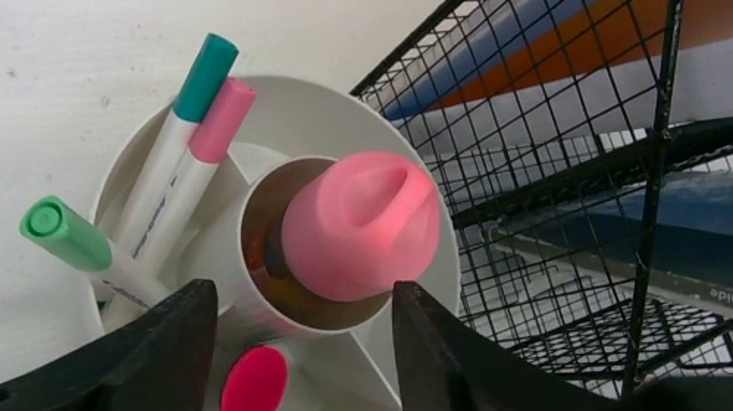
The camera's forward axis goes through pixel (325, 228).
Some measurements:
Q: Tell me the x, y and z of the pink-capped bottle as seen from the camera, in cm, with x right, y up, z backward.
A: (0.8, -0.1, -15.8)
